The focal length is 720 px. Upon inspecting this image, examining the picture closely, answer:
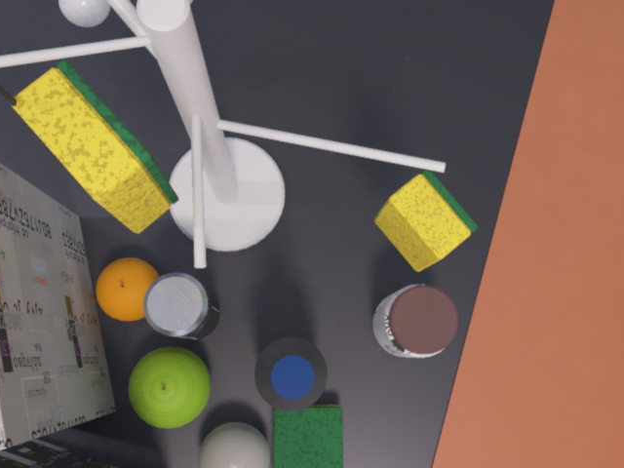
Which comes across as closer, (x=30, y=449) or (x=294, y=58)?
(x=30, y=449)

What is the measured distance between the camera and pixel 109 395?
0.70m

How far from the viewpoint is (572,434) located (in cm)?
164.0

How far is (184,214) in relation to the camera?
73.2 centimetres

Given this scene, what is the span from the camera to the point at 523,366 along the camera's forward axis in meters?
1.66

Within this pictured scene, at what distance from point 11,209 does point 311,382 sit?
25.5 centimetres

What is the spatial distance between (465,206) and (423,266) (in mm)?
241

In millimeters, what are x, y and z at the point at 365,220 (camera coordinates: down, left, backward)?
(-14, -56, -753)

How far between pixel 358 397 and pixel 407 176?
0.24 m

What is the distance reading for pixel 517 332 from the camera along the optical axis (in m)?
1.67

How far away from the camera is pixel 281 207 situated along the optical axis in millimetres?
739

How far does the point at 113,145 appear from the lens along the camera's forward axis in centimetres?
37.7

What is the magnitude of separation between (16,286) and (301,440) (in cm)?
30.7

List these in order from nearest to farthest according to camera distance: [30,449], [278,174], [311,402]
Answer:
[311,402] < [30,449] < [278,174]

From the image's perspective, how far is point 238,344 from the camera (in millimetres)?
726

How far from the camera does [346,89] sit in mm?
776

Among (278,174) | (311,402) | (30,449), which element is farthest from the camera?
(278,174)

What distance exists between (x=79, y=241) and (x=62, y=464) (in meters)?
0.21

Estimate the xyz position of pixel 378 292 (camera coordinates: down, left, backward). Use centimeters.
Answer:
(6.0, -6.9, -74.1)

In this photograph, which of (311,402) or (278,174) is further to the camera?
(278,174)

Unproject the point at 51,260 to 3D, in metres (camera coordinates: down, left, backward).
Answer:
(0.022, 0.218, -0.608)

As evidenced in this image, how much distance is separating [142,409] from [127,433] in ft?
0.23
